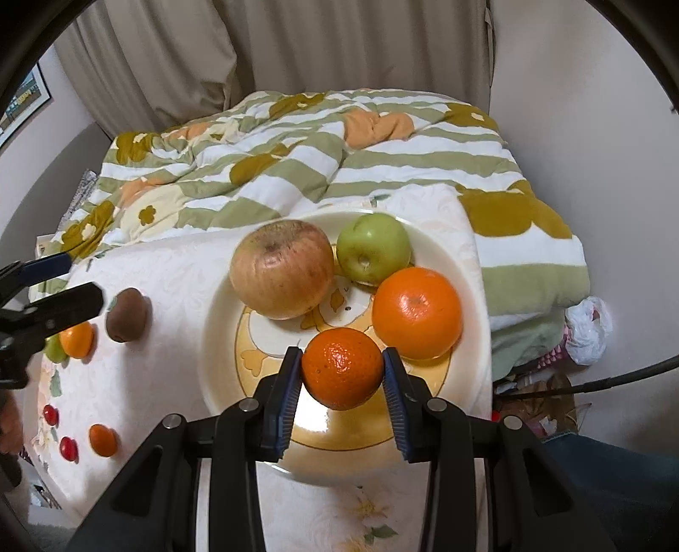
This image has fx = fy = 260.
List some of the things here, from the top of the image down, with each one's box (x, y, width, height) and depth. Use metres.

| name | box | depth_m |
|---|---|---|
| striped floral blanket | [45, 90, 544, 239] | 0.600 |
| cream plate | [199, 209, 290, 275] | 0.191 |
| green apple | [336, 213, 75, 73] | 0.169 |
| large orange fruit | [372, 267, 91, 93] | 0.142 |
| brown kiwi | [106, 288, 43, 55] | 0.193 |
| large orange fruit | [301, 328, 82, 82] | 0.101 |

